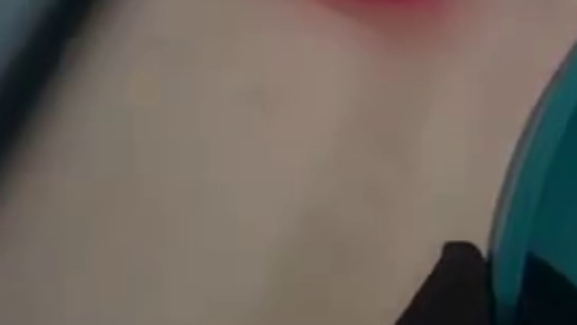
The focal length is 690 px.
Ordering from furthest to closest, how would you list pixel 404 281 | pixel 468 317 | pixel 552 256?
pixel 404 281, pixel 552 256, pixel 468 317

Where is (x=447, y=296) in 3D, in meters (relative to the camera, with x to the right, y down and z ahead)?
(0.019, 0.016, 0.082)

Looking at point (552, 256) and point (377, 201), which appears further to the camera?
point (377, 201)

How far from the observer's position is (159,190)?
0.330 m

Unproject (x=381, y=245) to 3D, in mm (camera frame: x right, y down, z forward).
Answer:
(44, 39, 318)

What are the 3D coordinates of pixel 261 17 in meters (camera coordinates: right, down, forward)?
(-0.012, -0.071, 0.348)

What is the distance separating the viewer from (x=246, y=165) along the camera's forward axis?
0.331 m

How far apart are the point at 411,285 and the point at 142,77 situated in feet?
0.525

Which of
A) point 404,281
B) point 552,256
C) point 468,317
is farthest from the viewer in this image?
point 404,281

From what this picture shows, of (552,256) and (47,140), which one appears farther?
(47,140)

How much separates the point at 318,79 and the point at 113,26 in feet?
0.330

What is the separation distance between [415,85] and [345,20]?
49 mm

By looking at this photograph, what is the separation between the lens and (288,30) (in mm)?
345

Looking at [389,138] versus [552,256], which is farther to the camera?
[389,138]

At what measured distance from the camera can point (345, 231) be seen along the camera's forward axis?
1.051ft

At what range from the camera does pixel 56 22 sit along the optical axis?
34.5 cm

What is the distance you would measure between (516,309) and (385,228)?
239 millimetres

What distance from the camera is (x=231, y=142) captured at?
33.4 centimetres

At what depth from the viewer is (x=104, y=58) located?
0.347 meters

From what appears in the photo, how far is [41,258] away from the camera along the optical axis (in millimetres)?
327

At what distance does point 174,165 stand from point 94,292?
6.4 cm

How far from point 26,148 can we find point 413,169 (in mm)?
175

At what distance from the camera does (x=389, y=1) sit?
34.6 cm
